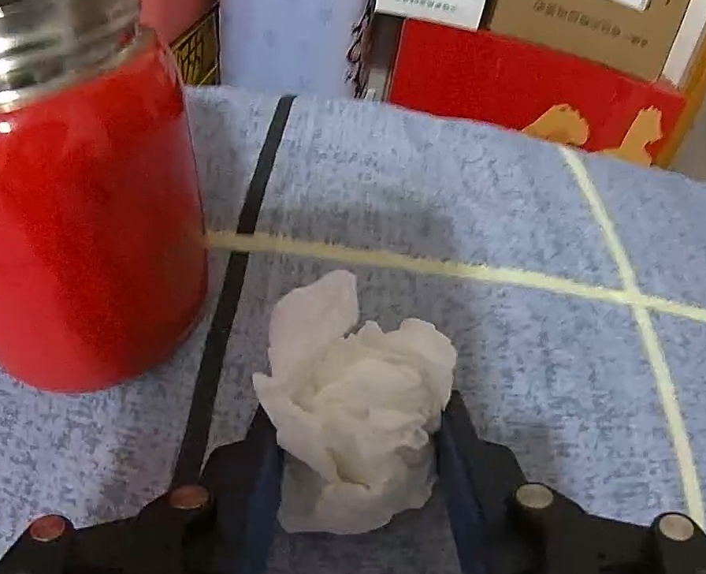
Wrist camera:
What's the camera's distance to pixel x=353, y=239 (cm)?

17.3 cm

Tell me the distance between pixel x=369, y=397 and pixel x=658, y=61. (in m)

0.623 m

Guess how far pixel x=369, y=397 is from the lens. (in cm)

10.4 cm

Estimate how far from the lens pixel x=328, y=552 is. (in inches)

4.1 in

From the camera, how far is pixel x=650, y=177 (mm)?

247 mm

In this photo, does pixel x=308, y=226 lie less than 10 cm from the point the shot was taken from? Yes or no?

no

